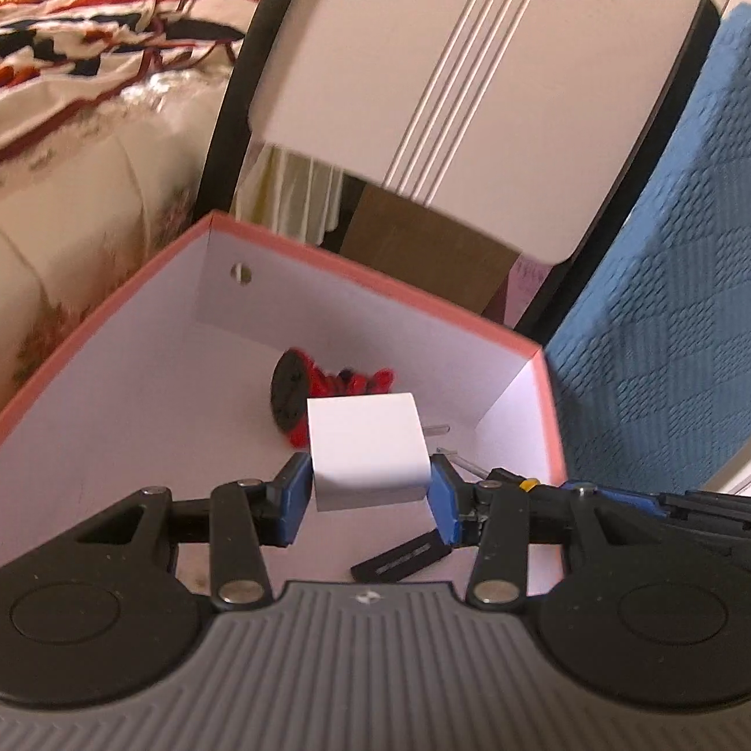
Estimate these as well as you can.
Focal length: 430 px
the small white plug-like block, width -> 3.9 centimeters
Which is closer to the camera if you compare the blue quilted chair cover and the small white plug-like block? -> the small white plug-like block
